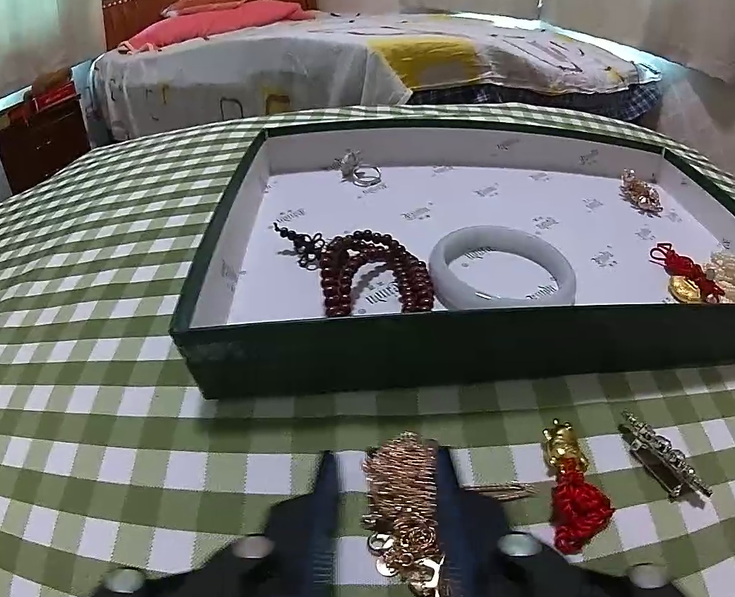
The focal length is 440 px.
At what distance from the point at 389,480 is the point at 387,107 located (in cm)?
47.0

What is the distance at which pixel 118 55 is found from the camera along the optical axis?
5.248 feet

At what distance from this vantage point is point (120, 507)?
115mm

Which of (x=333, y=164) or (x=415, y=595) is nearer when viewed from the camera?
(x=415, y=595)

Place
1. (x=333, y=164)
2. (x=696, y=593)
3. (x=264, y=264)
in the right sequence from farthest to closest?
(x=333, y=164)
(x=264, y=264)
(x=696, y=593)

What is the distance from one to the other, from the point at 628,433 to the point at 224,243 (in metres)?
0.186

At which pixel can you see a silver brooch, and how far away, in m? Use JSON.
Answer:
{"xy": [664, 454], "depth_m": 0.114}

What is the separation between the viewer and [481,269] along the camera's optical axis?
8.08 inches

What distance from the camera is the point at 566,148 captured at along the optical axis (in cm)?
30.3

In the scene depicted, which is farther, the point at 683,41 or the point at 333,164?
the point at 683,41

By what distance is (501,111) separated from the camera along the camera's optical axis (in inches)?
20.22

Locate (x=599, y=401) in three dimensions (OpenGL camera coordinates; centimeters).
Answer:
(8.7, -3.7, -14.3)

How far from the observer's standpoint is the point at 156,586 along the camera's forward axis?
0.063m

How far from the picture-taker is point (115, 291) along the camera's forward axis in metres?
0.207

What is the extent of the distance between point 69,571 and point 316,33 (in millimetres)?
810

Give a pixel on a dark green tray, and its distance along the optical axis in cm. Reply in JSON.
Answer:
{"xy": [453, 351], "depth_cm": 14.0}

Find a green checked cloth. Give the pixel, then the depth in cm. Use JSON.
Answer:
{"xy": [29, 415], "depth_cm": 14.3}

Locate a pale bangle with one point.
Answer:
[502,267]

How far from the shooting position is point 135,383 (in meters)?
0.156

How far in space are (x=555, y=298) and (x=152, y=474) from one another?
0.177m

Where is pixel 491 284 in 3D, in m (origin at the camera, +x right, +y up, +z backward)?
(0.057, 0.007, -0.195)

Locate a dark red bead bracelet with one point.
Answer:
(375, 270)

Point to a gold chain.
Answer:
(407, 507)
